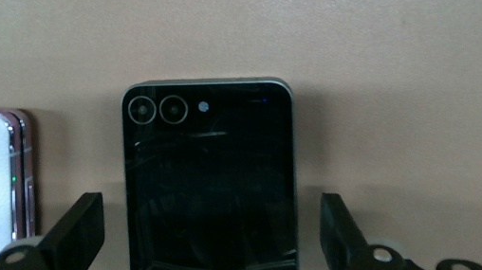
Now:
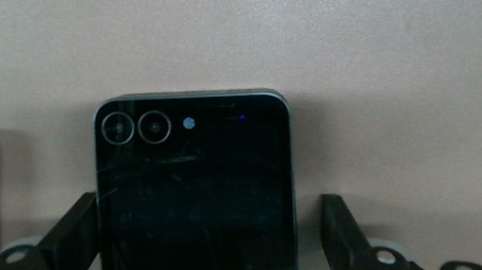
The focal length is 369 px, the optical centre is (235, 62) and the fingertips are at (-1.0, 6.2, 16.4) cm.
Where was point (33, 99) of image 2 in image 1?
[69, 83]
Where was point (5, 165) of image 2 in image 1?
[46, 140]
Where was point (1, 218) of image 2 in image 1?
[43, 185]
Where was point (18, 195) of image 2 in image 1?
[57, 166]
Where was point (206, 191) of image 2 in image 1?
[218, 166]
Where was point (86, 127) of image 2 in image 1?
[115, 109]
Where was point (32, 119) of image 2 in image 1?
[68, 101]
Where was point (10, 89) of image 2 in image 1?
[50, 75]
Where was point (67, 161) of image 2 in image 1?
[98, 138]
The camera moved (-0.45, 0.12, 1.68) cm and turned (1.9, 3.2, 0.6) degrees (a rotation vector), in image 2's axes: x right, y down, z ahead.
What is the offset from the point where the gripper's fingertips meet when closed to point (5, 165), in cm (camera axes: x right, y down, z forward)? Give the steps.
In image 1: (46, 140)
Lens distortion: small, but the shift is too small to rely on once the turn is undone
Estimated depth: about 14.7 cm
Right of the camera = (x - centre x) * depth / focal length = (5 - 235) * 14.7 / 369 = -9.2 cm
Down from the camera = (y - centre y) * depth / focal length = (165 - 62) * 14.7 / 369 = 4.1 cm
From the fingertips = (right, down, depth) - fingertips = (-9.2, 4.1, 14.7) - (-1.0, 6.2, 16.4) = (-8.2, -2.1, -1.7) cm
Between the fingers? no
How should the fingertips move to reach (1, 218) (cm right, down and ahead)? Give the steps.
In image 1: (43, 185)
Lens distortion: small
Corrected for the turn = (43, 185) rotated by (-1.9, -3.2, -0.6) degrees = (15, 205)
Disparity in x = 15 - 1 = 14 px
Pixels from centre = 15 - 235 = -220 px
Depth = (focal length * move right - pixels from centre * move ahead) / disparity = (369 * (-0.45) - (-220) * 1.68) / 14 = (-166.05 - (-369.6)) / 14 = 203.55 / 14 = 14.5 cm
Right of the camera = (x - centre x) * depth / focal length = (1 - 235) * 14.5 / 369 = -9.2 cm
Down from the camera = (y - centre y) * depth / focal length = (218 - 62) * 14.5 / 369 = 6.1 cm
From the fingertips = (right, down, depth) - fingertips = (-9.2, 6.1, 14.5) - (-1.0, 6.2, 16.4) = (-8.2, -0.1, -1.9) cm
Between the fingers? no
